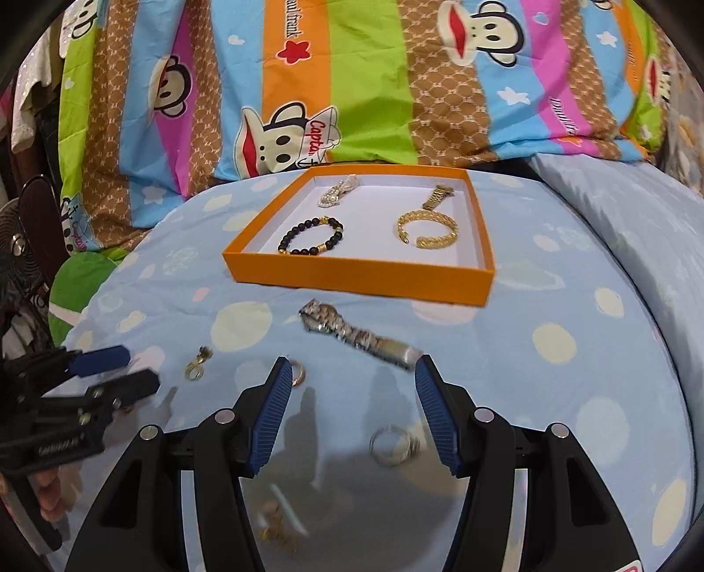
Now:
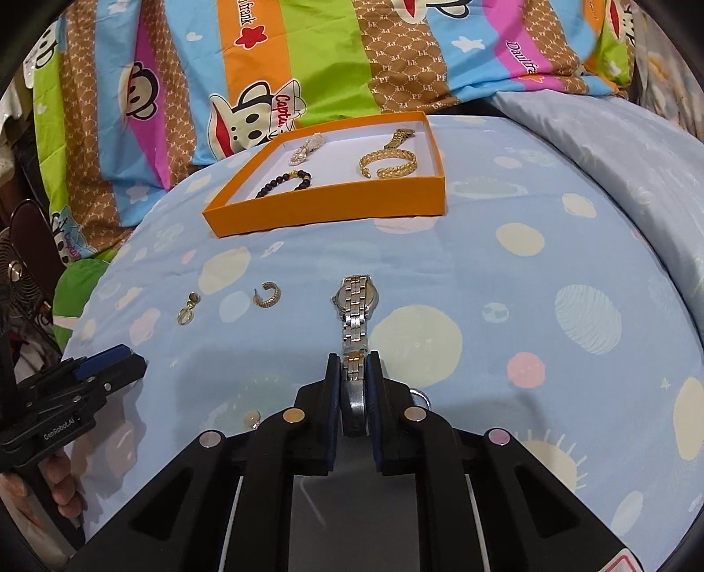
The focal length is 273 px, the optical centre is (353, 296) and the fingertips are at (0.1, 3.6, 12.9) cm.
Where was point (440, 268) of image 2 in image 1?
[476, 372]
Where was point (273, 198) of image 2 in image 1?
[303, 259]
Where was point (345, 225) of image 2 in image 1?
[381, 302]
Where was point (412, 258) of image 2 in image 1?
[450, 357]
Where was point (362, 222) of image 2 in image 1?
[399, 303]
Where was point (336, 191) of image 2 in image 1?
[376, 266]
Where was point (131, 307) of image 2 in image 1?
[133, 335]
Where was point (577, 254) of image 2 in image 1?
[603, 362]
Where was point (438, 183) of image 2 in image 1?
[487, 277]
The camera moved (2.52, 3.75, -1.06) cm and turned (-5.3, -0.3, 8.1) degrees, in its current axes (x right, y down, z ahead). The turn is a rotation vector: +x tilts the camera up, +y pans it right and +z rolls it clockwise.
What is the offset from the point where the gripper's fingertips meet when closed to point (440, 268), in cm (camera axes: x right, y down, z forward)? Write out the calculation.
Match in image 1: (476, 372)
Lens distortion: too large to triangulate
Depth by eye ≈ 15.6 cm
Right of the camera ≈ 5.2 cm
Down from the camera ≈ -1.7 cm
Offset = (right, down, depth) - fingertips = (5.2, -1.7, 15.6) - (0.1, 3.6, 12.9) = (5.1, -5.3, 2.7) cm
Would the fingertips close on that exact spot? no
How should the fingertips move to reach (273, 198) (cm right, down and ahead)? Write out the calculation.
Match in image 1: (303, 259)
Lens distortion: too large to triangulate
Depth by eye ≈ 19.7 cm
Right of the camera ≈ -6.3 cm
Down from the camera ≈ -7.6 cm
Offset = (right, down, depth) - fingertips = (-6.3, -7.6, 19.7) - (0.1, 3.6, 12.9) = (-6.4, -11.2, 6.8) cm
Would the fingertips close on that exact spot? no
